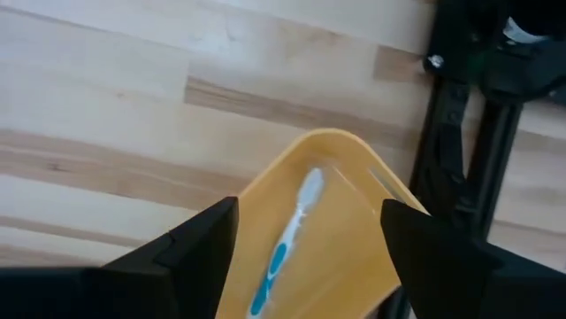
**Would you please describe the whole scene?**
A yellow-orange container holding a slender white-and-blue item sits on a light wooden surface with darker bands. Two black gripper fingers reach in from the bottom edge, and black mechanical parts are visible on the right.

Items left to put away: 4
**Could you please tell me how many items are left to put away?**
There are 4 items left to put away.

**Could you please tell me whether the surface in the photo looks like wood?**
Yes, it looks like wood.

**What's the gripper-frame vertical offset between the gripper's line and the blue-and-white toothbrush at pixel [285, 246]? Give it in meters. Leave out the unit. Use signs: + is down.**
+0.11

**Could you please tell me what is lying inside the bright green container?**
The container is yellow-orange, not green; a slender white-and-blue item is inside.

